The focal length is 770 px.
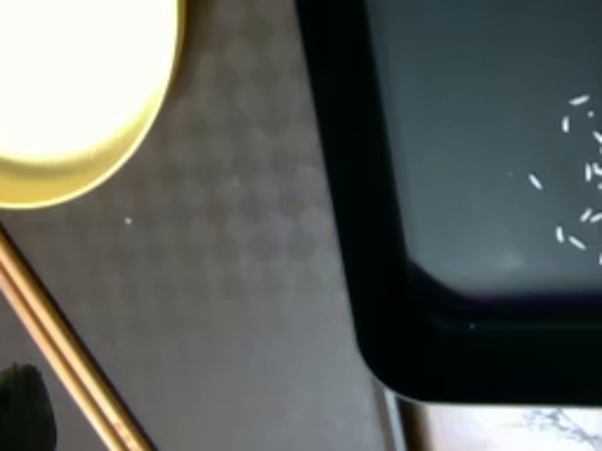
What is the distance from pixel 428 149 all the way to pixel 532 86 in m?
0.05

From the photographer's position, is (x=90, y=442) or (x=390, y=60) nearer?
(x=390, y=60)

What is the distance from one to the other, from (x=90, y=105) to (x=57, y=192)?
0.04 meters

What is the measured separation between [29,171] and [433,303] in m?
0.19

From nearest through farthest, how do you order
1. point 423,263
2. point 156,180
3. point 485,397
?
point 485,397 → point 423,263 → point 156,180

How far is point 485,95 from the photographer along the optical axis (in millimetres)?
269

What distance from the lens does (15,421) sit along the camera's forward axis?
0.10 m

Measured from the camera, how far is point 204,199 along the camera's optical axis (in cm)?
33.2

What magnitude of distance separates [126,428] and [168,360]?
0.05 meters

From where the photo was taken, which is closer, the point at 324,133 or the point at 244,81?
the point at 324,133

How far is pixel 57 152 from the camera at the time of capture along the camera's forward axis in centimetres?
35.1

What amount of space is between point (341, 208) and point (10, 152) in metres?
0.17

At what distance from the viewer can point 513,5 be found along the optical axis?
0.831 feet

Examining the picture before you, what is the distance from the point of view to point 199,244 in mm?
341

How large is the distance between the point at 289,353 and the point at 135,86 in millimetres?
130

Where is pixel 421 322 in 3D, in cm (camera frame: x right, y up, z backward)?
(4.9, -3.9, -30.9)

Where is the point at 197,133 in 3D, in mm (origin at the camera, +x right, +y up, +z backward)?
(-41, 38, -322)

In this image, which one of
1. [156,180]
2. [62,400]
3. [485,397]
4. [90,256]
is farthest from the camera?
[62,400]

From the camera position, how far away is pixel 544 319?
29.1 cm

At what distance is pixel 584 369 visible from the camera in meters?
0.28

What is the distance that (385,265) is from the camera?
29.9 cm

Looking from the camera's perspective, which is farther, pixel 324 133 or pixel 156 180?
pixel 156 180

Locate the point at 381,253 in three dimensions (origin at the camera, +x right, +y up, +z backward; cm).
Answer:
(3.2, -1.1, -29.7)
